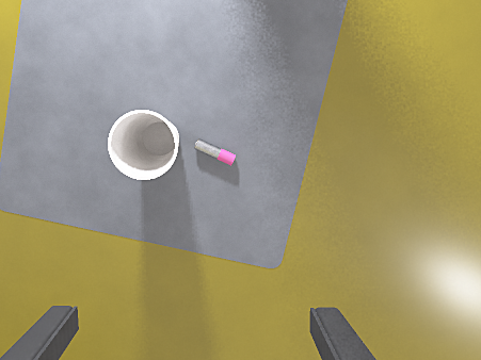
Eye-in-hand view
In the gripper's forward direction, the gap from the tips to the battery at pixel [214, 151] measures 28.0 cm.
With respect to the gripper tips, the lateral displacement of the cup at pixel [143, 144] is 8.3 cm to the left.
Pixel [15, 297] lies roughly 43.2 cm from the fingertips.
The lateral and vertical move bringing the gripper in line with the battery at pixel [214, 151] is 0.5 cm to the right and 3.2 cm up.
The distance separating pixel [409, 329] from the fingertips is 44.3 cm.
